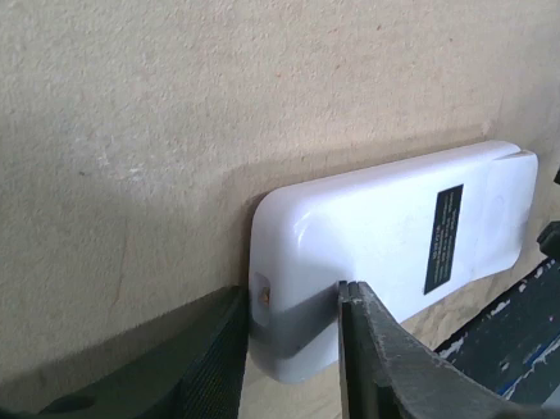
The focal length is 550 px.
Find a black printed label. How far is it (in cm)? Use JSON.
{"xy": [446, 210], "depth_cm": 18.1}
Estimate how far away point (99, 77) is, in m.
0.11
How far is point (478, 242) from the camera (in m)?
0.20
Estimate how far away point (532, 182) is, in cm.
22.4
